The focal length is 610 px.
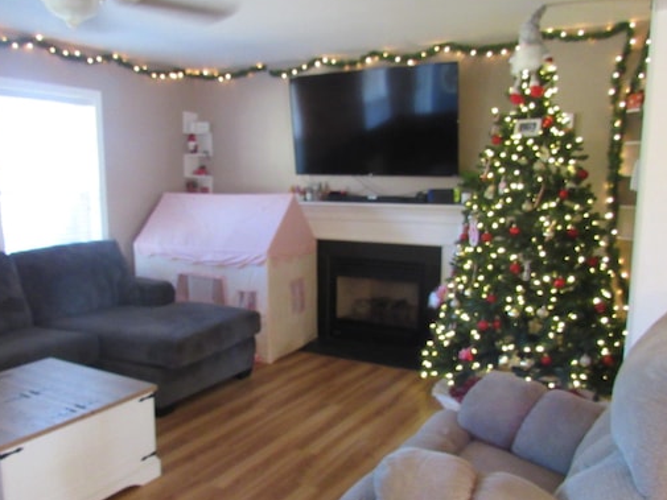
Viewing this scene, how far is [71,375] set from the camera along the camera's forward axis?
2.90m

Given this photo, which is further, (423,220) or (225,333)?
(423,220)

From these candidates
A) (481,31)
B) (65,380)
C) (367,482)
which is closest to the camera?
(367,482)

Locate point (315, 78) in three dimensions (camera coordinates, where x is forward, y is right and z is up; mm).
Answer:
(4882, -151, 1356)

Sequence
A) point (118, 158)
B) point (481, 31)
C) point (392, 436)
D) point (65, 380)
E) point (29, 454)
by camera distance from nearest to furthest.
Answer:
point (29, 454) < point (65, 380) < point (392, 436) < point (481, 31) < point (118, 158)

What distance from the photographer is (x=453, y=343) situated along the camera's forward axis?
387 cm

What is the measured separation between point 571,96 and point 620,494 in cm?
338

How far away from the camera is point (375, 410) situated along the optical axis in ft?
12.1

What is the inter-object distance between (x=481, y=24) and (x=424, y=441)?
2.83 metres

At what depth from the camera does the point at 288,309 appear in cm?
473

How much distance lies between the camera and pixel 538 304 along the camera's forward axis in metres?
3.56

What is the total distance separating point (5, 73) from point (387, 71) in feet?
8.79

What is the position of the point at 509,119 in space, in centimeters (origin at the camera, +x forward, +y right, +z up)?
(367, 103, 76)

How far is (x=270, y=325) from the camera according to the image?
450 centimetres

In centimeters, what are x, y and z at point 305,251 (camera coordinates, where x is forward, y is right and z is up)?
(489, -23, -1)

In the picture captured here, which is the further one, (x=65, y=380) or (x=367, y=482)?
(x=65, y=380)

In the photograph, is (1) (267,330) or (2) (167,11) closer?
(2) (167,11)

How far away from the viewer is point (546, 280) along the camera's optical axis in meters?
3.51

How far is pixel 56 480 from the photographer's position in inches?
93.4

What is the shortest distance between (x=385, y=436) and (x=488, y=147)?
183 centimetres

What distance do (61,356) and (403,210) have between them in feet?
8.54

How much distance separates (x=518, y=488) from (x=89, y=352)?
2.79 metres

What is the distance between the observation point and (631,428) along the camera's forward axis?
1.51 m
